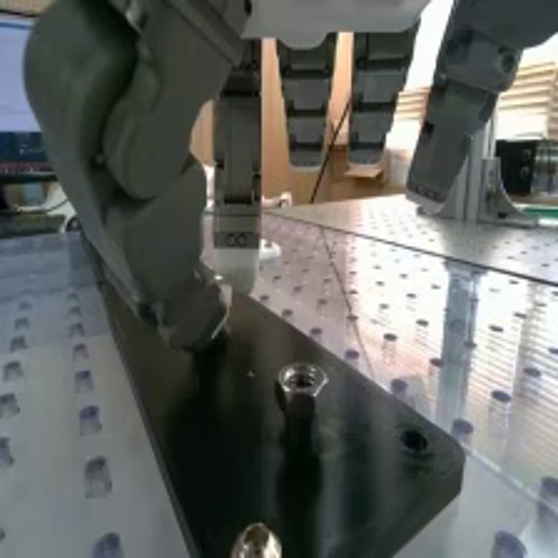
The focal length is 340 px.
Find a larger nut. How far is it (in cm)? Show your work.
Pixel: (300, 387)
Endpoints: (277, 391), (320, 391)
Size in the image = 320 - 277 = 43 px
True size ≈ 1.1 cm
Distance = focal length × true size / size in the image = 340 × 1.1 / 43 = 8.7 cm
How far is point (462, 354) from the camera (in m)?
0.146
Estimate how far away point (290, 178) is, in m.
3.255
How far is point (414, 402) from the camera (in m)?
0.119
